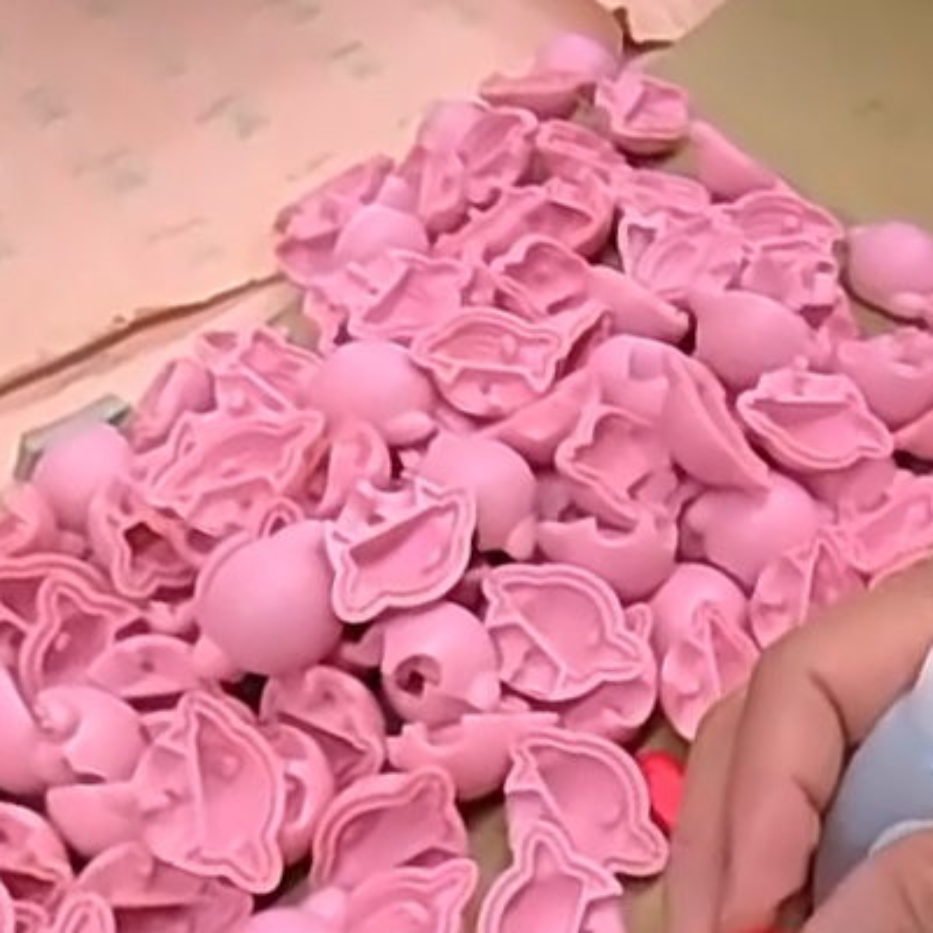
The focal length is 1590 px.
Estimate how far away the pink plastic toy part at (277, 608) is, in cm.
32.7
